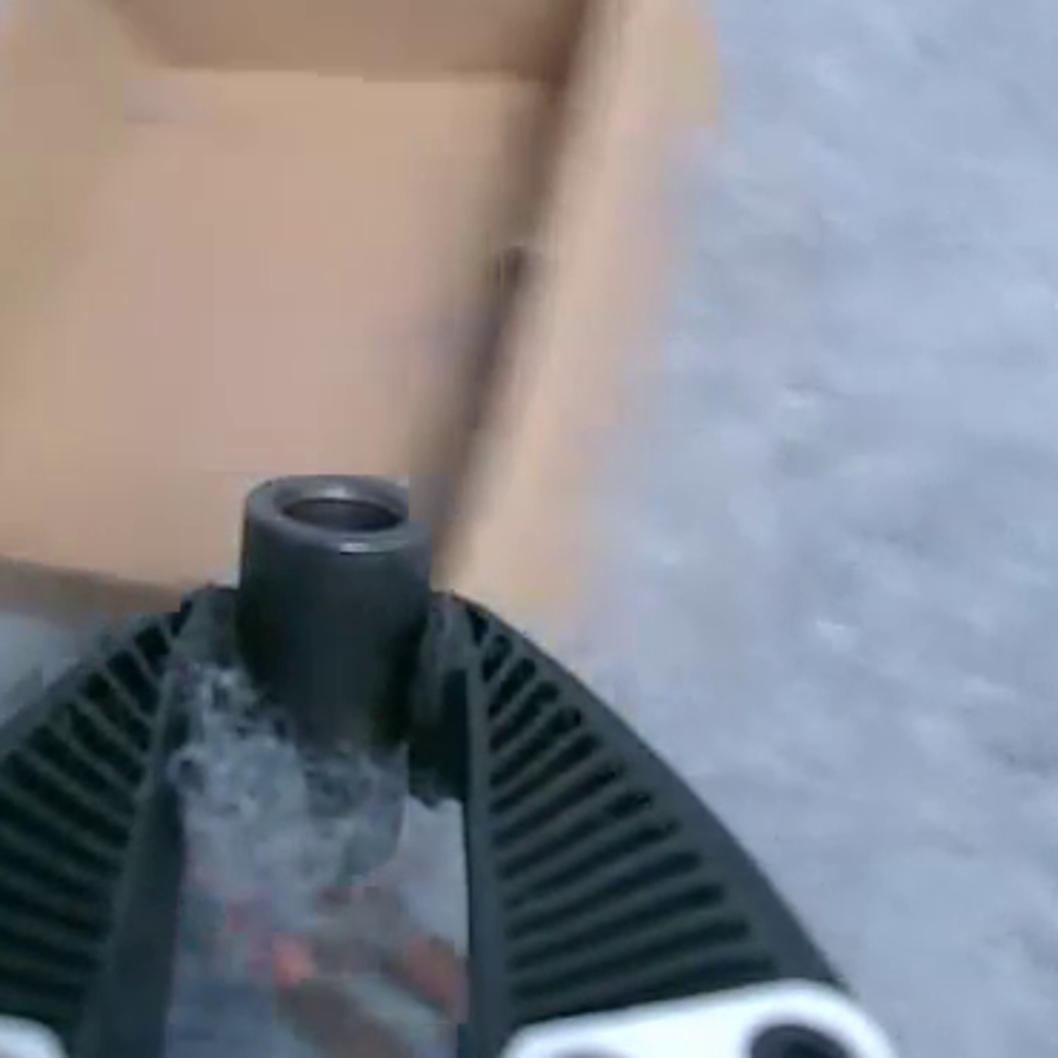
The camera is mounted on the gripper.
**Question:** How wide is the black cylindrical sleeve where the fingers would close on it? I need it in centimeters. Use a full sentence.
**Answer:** The width of the black cylindrical sleeve is 1.7 cm.

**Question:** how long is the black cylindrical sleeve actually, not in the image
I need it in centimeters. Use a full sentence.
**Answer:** Along its longest axis, the black cylindrical sleeve measures 2.6 cm.

